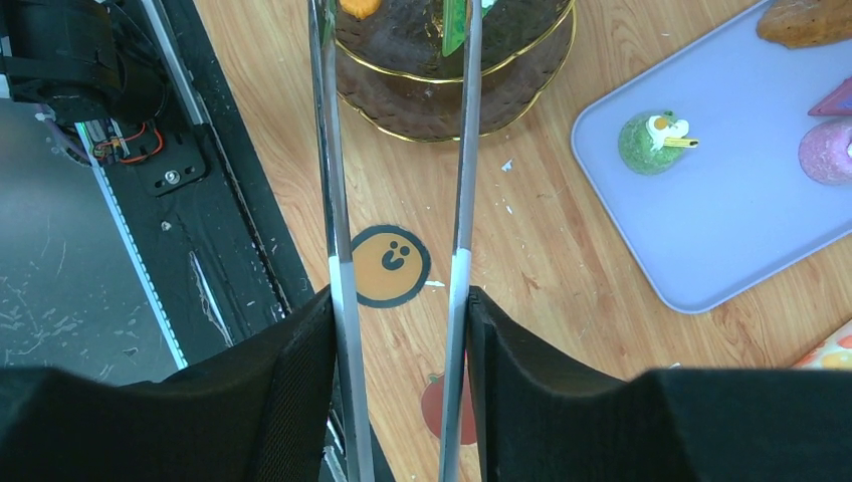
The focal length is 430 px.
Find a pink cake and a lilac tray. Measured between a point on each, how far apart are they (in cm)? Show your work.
Pink cake: at (826, 143), depth ≈ 37.6 cm
Lilac tray: at (719, 220), depth ≈ 40.5 cm
Offset across the image ≈ 9.9 cm
Depth offset = 40.5 - 37.6 = 2.9 cm
Straight-line distance = sqrt(offset across the image^2 + depth offset^2) = sqrt(9.9^2 + 2.9^2) = 10.3 cm
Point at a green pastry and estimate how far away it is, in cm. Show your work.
Pixel: (652, 143)
Edges: (634, 116), (673, 163)
Size in pixels = sqrt((673 - 634)^2 + (163 - 116)^2) = 61 px
Real size ≈ 5.5 cm
Depth = focal length * real size / size in pixels = 430 * 5.5 / 61 = 38.8 cm
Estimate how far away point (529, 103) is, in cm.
38.1
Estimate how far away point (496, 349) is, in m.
0.090
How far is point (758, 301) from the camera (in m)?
0.408
